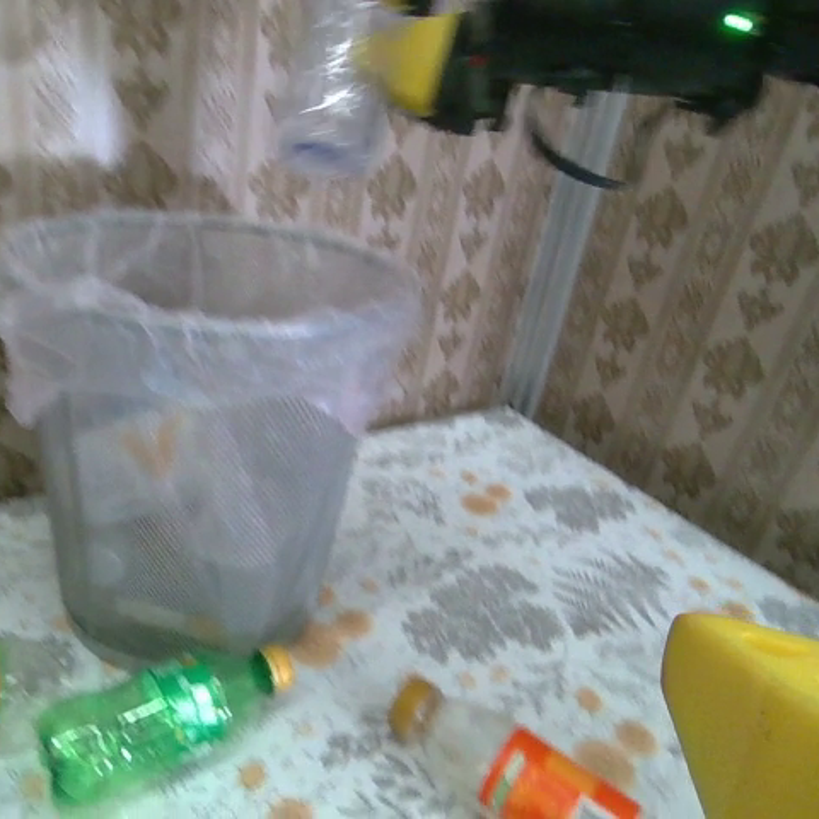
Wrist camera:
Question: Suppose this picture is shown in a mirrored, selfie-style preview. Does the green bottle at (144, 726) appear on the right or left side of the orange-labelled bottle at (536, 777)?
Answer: right

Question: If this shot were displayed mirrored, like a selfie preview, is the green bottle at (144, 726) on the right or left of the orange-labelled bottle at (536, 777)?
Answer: right

